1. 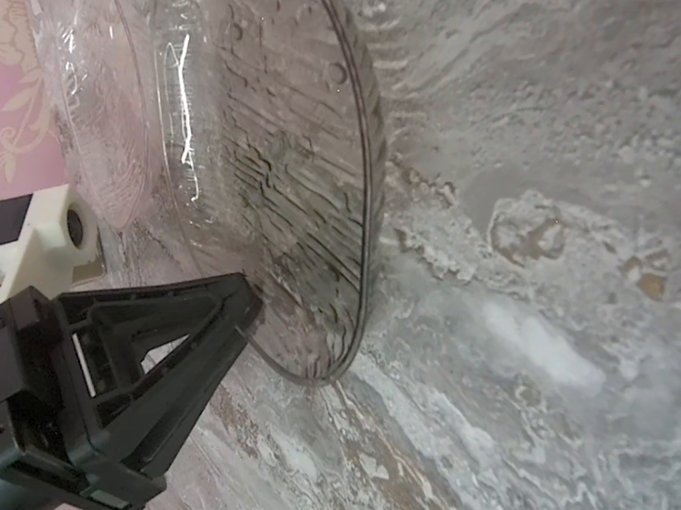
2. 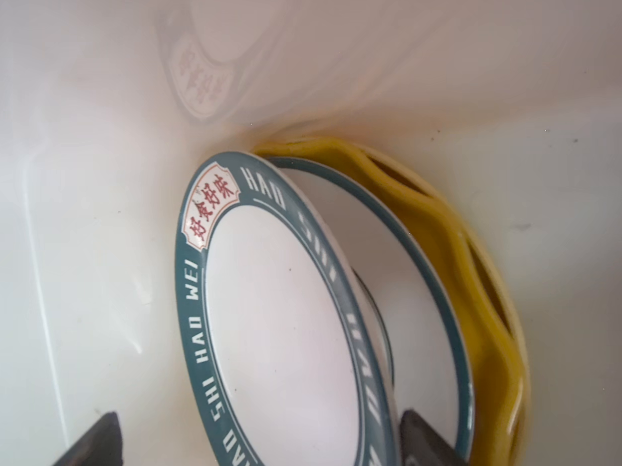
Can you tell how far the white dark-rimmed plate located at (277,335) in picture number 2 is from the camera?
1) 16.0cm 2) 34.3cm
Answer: 1) 16.0cm
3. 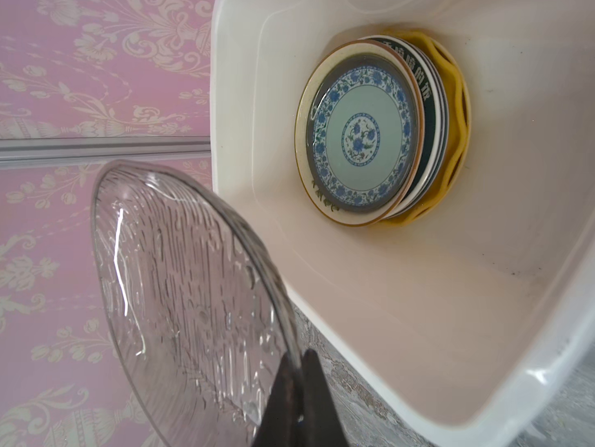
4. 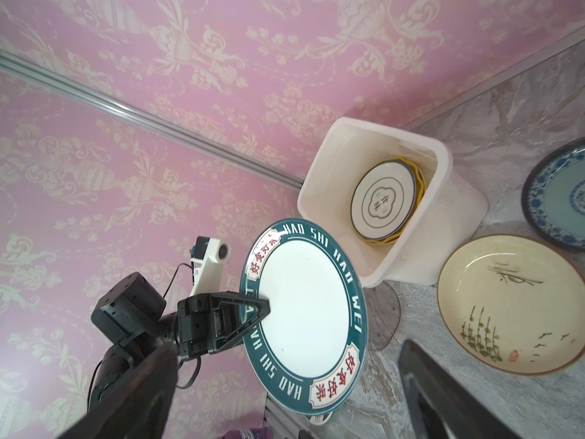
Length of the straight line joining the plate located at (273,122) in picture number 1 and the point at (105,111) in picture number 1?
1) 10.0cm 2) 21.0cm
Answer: 2) 21.0cm
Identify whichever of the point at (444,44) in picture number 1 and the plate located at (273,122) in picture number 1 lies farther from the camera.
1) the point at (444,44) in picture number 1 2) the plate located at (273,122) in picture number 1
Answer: 2) the plate located at (273,122) in picture number 1
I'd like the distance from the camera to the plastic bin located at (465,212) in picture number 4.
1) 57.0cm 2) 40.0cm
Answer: 2) 40.0cm
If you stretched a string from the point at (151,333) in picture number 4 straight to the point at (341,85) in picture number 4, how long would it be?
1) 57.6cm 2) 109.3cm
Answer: 1) 57.6cm
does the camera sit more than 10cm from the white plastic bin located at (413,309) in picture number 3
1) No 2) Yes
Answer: 2) Yes
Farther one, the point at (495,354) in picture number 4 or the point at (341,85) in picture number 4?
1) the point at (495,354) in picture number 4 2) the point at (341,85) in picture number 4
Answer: 2) the point at (341,85) in picture number 4
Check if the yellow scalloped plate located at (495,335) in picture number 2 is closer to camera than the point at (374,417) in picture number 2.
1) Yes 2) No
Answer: 2) No
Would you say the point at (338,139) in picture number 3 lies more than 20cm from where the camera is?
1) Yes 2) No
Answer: 1) Yes
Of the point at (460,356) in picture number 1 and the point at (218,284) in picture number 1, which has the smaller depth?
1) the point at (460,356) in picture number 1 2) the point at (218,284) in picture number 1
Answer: 1) the point at (460,356) in picture number 1
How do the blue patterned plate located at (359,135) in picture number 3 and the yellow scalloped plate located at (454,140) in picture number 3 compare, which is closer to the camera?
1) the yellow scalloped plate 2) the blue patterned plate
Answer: 1) the yellow scalloped plate
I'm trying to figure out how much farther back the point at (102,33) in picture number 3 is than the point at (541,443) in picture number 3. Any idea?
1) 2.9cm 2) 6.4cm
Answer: 2) 6.4cm
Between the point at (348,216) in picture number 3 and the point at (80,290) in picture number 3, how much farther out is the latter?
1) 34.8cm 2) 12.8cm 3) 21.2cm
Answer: 3) 21.2cm
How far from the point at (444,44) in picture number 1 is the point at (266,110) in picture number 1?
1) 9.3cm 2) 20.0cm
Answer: 1) 9.3cm
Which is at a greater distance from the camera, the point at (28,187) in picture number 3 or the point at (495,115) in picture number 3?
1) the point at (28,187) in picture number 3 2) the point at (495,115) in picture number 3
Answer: 1) the point at (28,187) in picture number 3
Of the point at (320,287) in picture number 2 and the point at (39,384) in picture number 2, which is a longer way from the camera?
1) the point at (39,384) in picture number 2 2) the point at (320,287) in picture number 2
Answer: 1) the point at (39,384) in picture number 2
